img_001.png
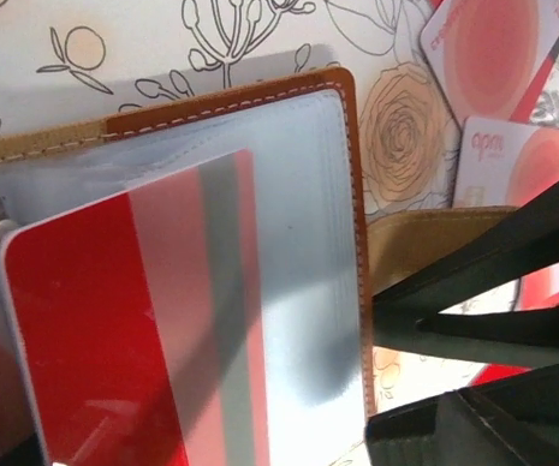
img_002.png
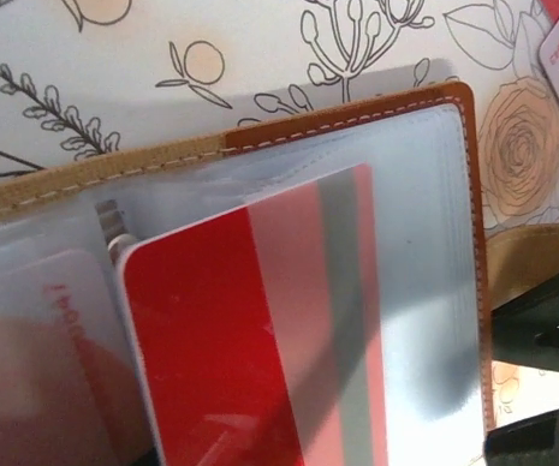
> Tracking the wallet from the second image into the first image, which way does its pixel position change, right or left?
Left
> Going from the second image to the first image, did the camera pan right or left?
Right
